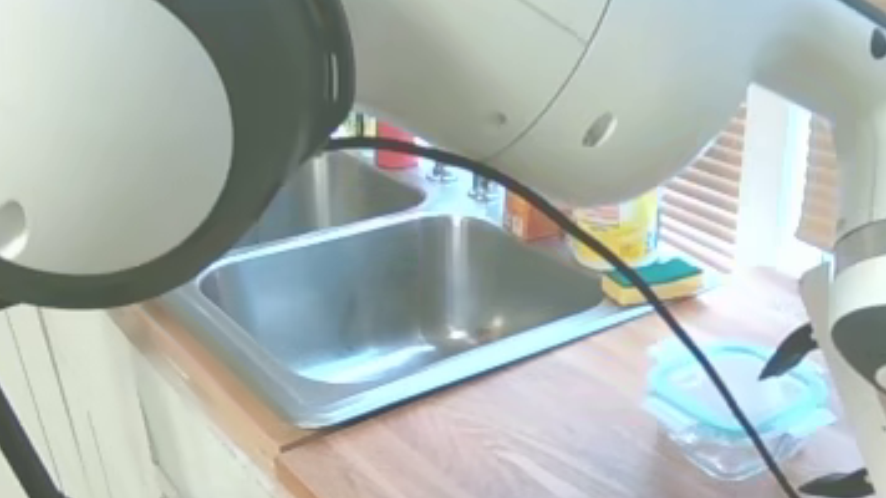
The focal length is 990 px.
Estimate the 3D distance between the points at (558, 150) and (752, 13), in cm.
9.5
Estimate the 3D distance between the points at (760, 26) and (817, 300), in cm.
34.3
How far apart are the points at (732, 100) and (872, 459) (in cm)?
38.4
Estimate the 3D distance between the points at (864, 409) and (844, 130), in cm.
21.8
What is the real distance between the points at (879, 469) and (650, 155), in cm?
39.7
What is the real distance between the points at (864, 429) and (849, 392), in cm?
2.7
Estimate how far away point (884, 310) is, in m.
0.461
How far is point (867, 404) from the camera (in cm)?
65.6
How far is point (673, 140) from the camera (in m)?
0.329
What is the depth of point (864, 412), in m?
0.659
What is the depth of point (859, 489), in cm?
69.4
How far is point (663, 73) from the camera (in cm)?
31.4
